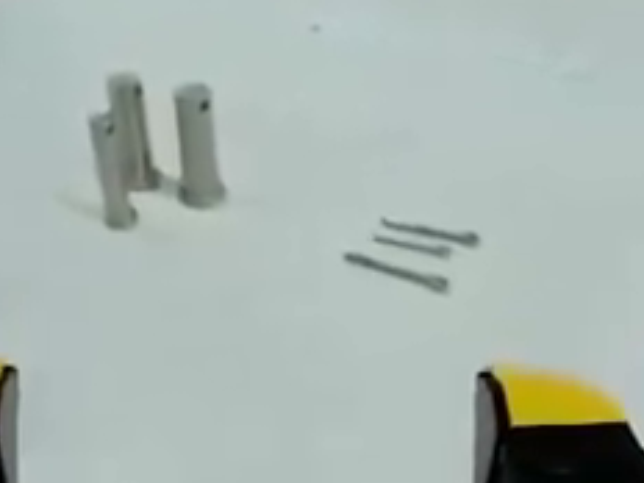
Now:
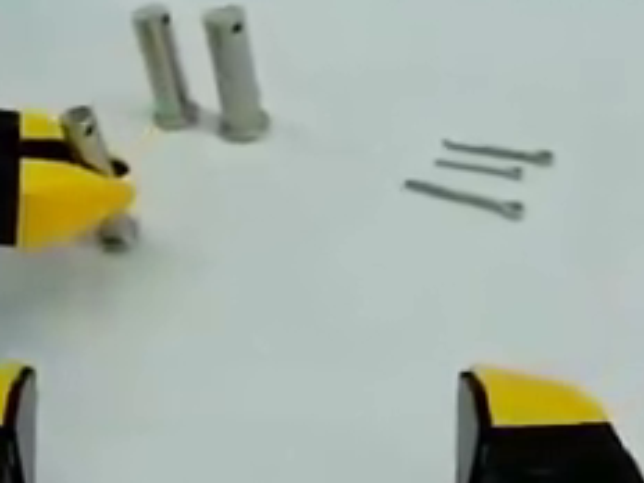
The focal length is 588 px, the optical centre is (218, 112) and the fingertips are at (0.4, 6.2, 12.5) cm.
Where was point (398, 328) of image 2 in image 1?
[333, 385]
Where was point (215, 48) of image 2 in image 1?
[181, 121]
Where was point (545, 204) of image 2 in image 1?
[471, 280]
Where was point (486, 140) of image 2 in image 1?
[420, 221]
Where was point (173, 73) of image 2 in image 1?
[141, 141]
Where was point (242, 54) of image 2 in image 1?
[206, 130]
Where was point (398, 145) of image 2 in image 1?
[342, 217]
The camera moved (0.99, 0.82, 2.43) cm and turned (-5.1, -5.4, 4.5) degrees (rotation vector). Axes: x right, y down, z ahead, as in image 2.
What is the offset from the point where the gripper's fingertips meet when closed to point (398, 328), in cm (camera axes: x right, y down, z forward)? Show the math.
In image 1: (333, 385)
Lens distortion: too large to triangulate
Depth by eye: about 18.2 cm
Right of the camera: about 6.0 cm
Down from the camera: about 7.3 cm
From the fingertips = (right, down, depth) - fingertips = (6.0, 7.3, 18.2) - (0.4, 6.2, 12.5) = (5.6, 1.1, 5.7) cm
Between the fingers? no
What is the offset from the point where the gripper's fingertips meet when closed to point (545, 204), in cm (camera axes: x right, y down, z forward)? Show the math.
In image 1: (471, 280)
Lens distortion: too large to triangulate
Depth by eye: about 21.2 cm
Right of the camera: about 13.4 cm
Down from the camera: about 3.8 cm
From the fingertips = (right, down, depth) - fingertips = (13.4, 3.8, 21.2) - (0.4, 6.2, 12.5) = (13.0, -2.4, 8.7) cm
Between the fingers? no
